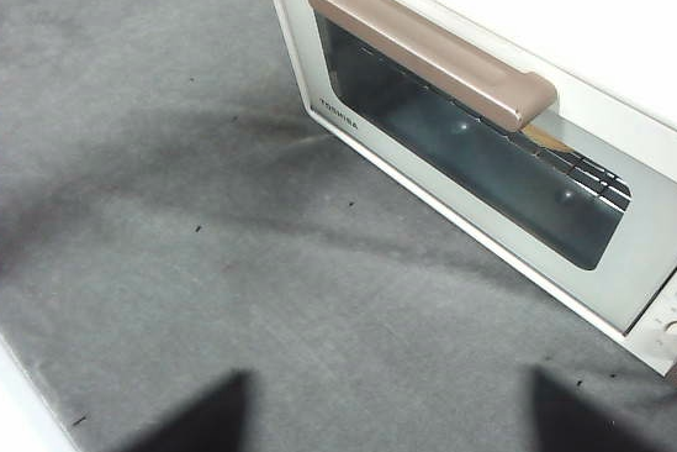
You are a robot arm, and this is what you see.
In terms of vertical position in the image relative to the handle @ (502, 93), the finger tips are further down.
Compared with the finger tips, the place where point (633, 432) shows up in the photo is lower.
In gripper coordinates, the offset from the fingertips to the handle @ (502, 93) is 4.9cm right, 4.9cm up and 14.3cm forward.
